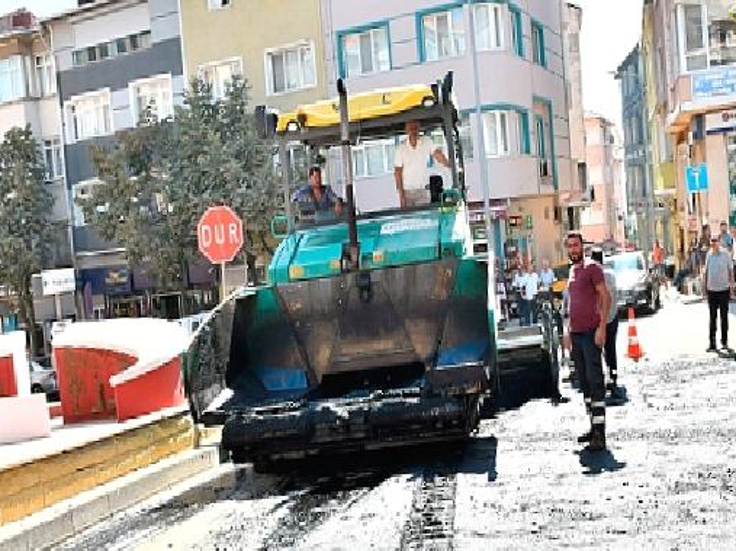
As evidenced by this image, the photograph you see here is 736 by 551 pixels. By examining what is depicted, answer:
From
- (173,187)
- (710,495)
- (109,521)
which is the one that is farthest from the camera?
(173,187)

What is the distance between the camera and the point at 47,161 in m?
41.3

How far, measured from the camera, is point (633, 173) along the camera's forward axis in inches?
3014

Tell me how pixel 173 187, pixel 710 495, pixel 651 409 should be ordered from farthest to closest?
pixel 173 187 > pixel 651 409 > pixel 710 495

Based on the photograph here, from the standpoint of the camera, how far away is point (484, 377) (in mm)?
9140

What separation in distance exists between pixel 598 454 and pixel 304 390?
8.88 ft

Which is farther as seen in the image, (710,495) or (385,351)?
(385,351)

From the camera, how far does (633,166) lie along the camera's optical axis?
75.6m

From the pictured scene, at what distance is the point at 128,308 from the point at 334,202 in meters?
29.3

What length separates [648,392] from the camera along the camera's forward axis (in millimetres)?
12840

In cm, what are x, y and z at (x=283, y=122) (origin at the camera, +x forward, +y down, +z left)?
(1175, -154, 84)

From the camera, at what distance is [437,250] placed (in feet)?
34.1

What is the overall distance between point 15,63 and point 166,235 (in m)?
11.4

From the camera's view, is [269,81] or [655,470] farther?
[269,81]

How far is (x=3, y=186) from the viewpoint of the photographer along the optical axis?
3804cm

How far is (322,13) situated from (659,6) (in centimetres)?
1408

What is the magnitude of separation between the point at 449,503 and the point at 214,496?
2394 millimetres

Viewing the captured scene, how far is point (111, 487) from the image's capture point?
31.4 ft

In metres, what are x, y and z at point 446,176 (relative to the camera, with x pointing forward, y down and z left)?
(11.51, -0.98, -0.77)

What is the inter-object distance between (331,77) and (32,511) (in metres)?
27.7

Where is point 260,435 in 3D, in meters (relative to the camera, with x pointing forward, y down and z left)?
(9.24, 1.26, 0.85)

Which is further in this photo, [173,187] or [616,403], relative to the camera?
[173,187]

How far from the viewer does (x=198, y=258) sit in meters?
35.5
